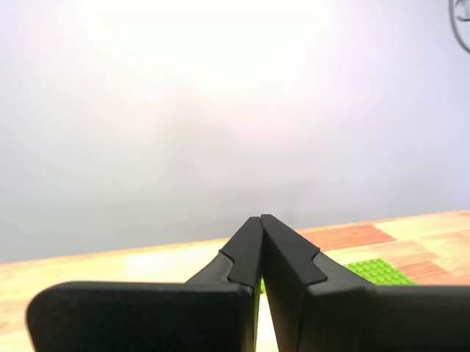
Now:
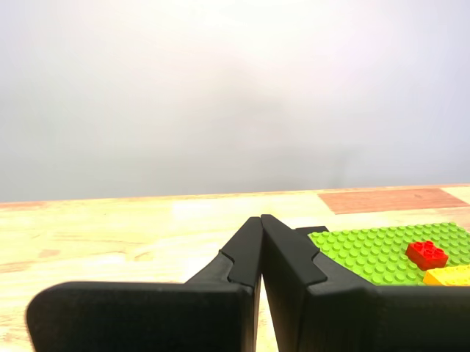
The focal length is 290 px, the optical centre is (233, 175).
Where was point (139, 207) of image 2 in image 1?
[93, 264]
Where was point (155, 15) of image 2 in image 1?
[109, 67]
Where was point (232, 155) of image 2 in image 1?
[189, 196]
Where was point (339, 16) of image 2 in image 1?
[281, 69]
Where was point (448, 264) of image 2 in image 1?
hidden
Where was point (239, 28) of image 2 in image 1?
[191, 80]
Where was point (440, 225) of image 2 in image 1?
[371, 262]
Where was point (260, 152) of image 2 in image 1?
[216, 192]
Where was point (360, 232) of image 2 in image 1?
hidden
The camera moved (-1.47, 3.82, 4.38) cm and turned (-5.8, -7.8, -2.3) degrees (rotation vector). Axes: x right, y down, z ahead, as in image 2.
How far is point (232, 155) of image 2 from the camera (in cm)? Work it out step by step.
In image 1: (189, 196)
Lens distortion: small
Corrected for the turn = (189, 196) rotated by (5.8, 7.8, 2.3) degrees = (229, 166)
Disparity in y = 166 - 155 = 11 px
Pixels from centre = 166 - 175 = -9 px
Depth = (focal length × move down - pixels from centre × move ahead) / disparity = (290 × 3.82 - (-9) × 4.38) / 11 = (1107.8 - (-39.42)) / 11 = 1147.22 / 11 = 104.3 cm
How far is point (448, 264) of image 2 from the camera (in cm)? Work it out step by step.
In image 1: hidden, so can't triangulate
Depth ≈ 36.8 cm
